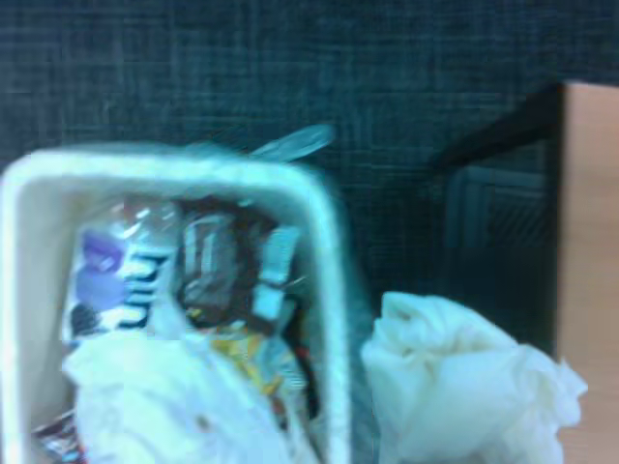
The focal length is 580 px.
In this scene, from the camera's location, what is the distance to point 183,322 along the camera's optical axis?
39.5 centimetres

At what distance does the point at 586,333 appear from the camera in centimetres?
27.4

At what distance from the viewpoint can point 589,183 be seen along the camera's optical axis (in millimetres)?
269

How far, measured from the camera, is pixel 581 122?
0.266 m

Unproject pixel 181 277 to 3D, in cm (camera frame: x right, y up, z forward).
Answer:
(-9.6, -3.0, 40.8)

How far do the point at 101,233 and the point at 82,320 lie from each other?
59 millimetres

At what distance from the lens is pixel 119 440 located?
36.8 cm

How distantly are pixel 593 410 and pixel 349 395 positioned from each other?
5.67 inches

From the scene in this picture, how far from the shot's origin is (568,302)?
27.3 centimetres

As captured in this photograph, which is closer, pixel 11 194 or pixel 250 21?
pixel 11 194

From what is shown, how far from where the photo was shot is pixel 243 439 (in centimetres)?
36.6

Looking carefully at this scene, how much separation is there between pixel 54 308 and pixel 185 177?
0.135 m

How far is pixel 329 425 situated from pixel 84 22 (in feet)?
1.226

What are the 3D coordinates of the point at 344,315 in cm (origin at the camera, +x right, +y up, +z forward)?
(1.7, -5.0, 36.2)

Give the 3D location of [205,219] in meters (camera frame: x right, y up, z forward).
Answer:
(-0.078, 0.011, 0.404)

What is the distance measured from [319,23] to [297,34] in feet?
0.067

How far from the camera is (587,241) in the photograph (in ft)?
0.889

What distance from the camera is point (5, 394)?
360mm

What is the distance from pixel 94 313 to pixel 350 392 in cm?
17.7
